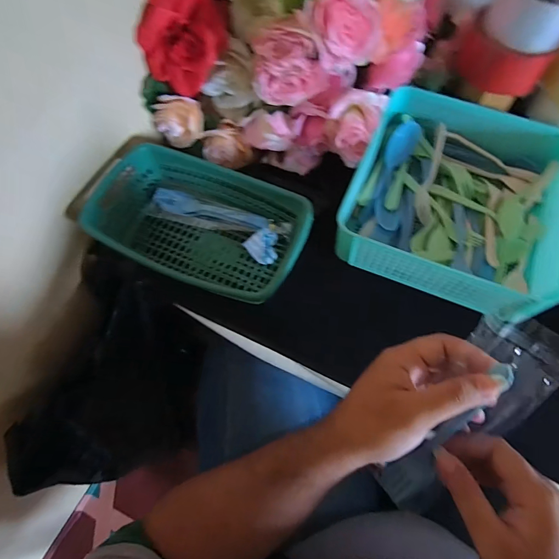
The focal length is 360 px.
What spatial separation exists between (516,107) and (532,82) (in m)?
0.078

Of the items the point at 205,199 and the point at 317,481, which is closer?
the point at 317,481

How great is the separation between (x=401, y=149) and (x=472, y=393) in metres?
0.361

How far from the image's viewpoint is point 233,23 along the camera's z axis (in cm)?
41.0

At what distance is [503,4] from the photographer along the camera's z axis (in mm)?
394

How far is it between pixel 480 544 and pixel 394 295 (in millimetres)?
256

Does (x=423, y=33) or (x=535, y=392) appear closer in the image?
(x=535, y=392)

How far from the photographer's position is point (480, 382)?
0.801 ft

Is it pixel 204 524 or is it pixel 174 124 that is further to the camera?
pixel 174 124

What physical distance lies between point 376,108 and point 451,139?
0.140 metres

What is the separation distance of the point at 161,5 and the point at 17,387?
49.8cm

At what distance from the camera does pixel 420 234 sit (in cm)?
45.5

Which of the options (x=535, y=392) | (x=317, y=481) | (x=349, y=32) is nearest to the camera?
(x=535, y=392)

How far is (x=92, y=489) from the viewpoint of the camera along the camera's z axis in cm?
81.5

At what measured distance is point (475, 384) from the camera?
243 mm

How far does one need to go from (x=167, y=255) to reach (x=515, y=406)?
39.9cm

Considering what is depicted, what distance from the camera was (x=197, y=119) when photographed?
0.471 m

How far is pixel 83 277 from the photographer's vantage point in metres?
0.507

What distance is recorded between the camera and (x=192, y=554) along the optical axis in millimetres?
306

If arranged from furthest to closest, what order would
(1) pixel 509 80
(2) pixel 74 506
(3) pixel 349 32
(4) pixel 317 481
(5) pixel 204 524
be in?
1. (2) pixel 74 506
2. (1) pixel 509 80
3. (3) pixel 349 32
4. (5) pixel 204 524
5. (4) pixel 317 481

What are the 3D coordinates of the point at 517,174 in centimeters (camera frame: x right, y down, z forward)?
(32.5, -14.4, 47.9)

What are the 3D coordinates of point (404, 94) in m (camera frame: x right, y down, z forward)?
(0.164, -0.243, 0.468)

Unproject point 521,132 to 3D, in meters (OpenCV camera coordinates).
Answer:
(0.318, -0.193, 0.458)
